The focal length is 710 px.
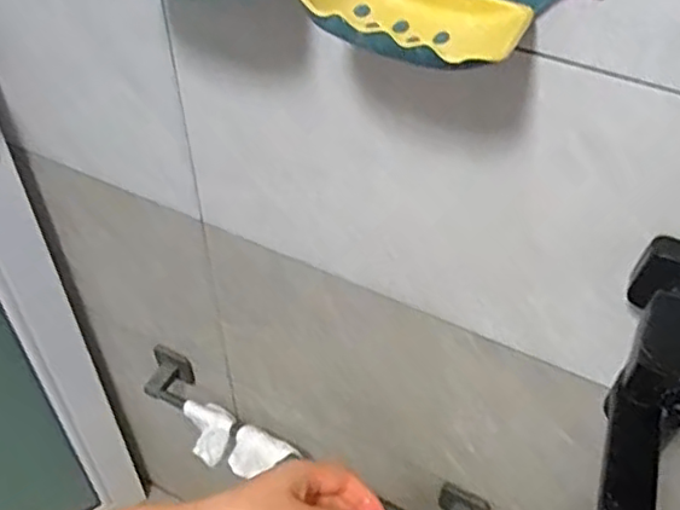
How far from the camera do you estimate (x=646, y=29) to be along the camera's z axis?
1.312 feet

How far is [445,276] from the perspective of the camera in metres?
0.63

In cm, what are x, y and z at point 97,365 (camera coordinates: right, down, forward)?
(-37.5, 16.9, 112.9)

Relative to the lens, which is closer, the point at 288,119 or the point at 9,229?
the point at 288,119

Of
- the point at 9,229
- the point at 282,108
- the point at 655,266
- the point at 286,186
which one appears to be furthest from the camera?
the point at 9,229

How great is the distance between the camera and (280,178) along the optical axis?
658 millimetres

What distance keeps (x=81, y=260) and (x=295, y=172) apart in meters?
0.47

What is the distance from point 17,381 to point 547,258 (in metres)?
0.87

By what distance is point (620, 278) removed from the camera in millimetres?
544

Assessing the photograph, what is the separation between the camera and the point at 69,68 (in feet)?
2.48

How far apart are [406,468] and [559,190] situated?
1.656ft

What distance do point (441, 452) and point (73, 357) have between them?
1.997 feet

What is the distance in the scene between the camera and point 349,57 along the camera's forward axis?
1.667 feet

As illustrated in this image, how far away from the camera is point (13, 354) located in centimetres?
108.0

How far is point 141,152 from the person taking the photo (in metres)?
0.84

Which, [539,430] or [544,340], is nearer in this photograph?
[544,340]

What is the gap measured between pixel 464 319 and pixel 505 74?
26.4 centimetres

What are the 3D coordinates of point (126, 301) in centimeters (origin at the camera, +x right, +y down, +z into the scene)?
(-30.3, 6.4, 102.7)

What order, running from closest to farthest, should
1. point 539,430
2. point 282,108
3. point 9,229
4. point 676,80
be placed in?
point 676,80 → point 282,108 → point 539,430 → point 9,229

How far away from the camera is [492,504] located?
0.90m

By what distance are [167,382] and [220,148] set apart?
0.47 metres

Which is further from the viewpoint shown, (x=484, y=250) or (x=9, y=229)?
(x=9, y=229)

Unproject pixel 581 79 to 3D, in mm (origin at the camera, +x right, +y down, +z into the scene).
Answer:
(157, -114, 451)
